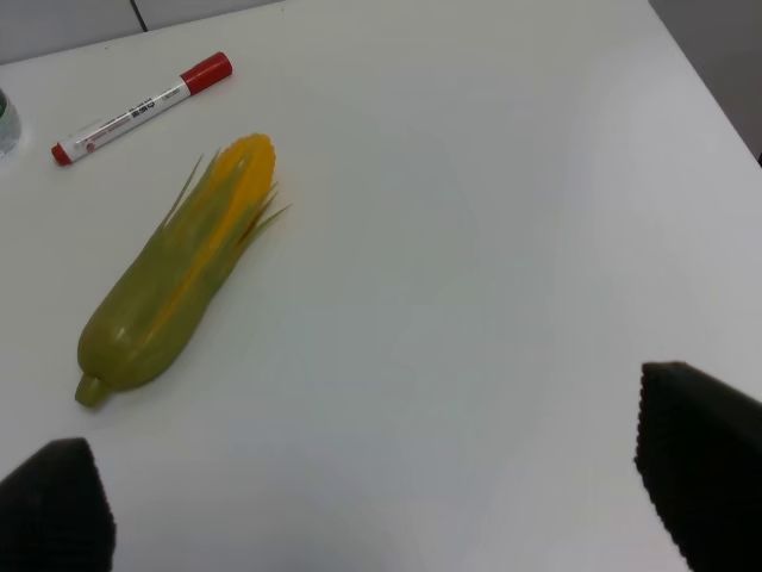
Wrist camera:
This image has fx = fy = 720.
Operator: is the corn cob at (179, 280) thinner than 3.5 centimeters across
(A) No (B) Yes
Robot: (A)
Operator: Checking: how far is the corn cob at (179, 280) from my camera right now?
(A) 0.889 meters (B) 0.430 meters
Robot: (B)
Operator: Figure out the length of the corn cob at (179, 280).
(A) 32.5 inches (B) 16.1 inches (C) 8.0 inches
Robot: (C)
